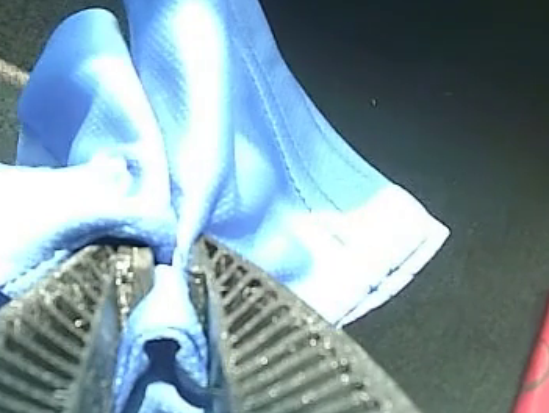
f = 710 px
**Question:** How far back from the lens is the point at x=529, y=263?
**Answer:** approximately 33.2 centimetres

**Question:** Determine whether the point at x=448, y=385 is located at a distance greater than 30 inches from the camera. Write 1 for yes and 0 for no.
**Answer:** 0

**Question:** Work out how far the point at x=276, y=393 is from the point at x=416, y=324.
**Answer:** approximately 23.0 centimetres

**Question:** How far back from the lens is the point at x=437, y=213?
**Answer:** approximately 32.9 centimetres

